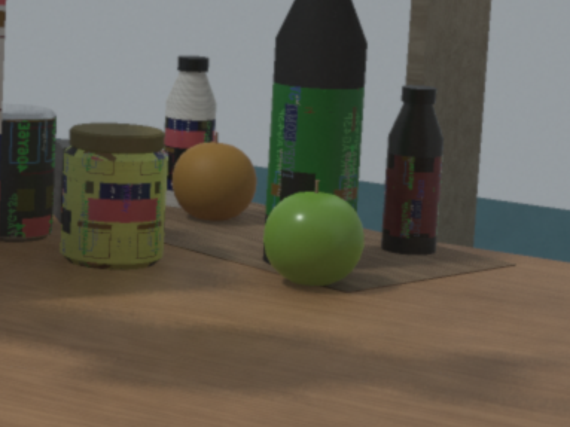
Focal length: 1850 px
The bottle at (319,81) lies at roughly 1.49 m from the camera.
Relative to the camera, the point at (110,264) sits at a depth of 1.47 m.
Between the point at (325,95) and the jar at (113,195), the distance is 0.19 m.
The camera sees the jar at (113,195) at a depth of 1.46 m.
